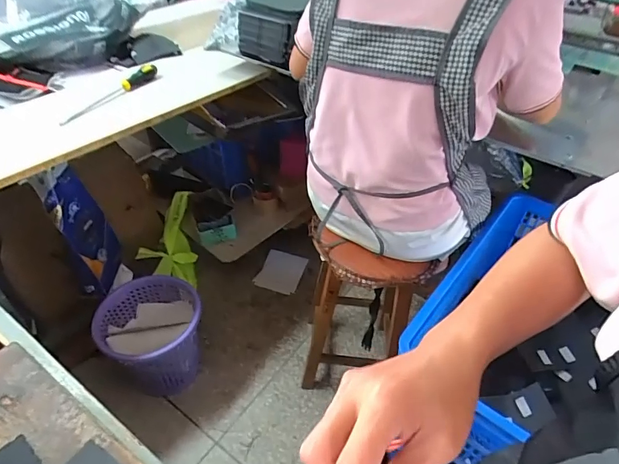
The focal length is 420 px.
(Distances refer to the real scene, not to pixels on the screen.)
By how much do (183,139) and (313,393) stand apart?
39.91 inches

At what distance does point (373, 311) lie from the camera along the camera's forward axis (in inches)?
37.68

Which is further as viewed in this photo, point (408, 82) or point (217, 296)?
point (217, 296)

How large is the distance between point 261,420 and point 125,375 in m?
0.464

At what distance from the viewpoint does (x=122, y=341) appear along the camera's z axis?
1.213 metres

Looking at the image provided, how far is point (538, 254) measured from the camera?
0.340 metres

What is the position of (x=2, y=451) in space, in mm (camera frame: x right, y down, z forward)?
(-322, 230, 437)

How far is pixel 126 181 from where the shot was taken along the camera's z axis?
165.6cm

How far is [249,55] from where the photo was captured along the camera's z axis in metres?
1.241

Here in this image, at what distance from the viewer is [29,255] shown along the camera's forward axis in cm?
141.0

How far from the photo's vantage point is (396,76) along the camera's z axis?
2.128 ft

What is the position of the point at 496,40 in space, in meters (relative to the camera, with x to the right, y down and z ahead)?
(0.262, -0.268, 0.583)

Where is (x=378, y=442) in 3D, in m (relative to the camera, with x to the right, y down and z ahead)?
(0.034, 0.103, 0.204)

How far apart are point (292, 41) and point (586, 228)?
3.203 ft

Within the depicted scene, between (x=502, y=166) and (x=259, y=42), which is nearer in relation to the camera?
(x=259, y=42)

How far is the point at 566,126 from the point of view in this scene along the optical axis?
4.427ft

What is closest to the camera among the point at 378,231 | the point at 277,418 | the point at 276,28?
the point at 378,231

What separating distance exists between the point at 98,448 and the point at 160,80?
112.1cm

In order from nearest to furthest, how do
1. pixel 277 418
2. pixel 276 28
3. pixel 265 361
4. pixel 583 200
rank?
pixel 583 200 → pixel 276 28 → pixel 277 418 → pixel 265 361

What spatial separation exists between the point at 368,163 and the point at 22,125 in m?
1.046

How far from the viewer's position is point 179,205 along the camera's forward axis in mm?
1740

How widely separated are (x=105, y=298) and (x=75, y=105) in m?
0.581

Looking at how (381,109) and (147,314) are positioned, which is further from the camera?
(147,314)
